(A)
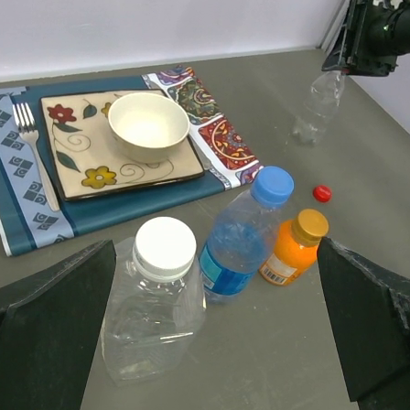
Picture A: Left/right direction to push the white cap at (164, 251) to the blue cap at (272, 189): right.
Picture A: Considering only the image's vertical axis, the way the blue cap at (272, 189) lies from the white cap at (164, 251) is up.
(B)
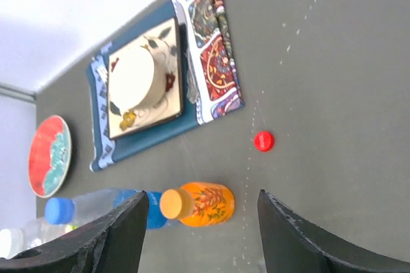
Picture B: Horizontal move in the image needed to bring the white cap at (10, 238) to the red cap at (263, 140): right.
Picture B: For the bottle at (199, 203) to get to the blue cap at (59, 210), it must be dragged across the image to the left.
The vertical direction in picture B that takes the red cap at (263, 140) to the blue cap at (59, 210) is down.
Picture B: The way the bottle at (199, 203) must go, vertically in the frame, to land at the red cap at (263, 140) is up.
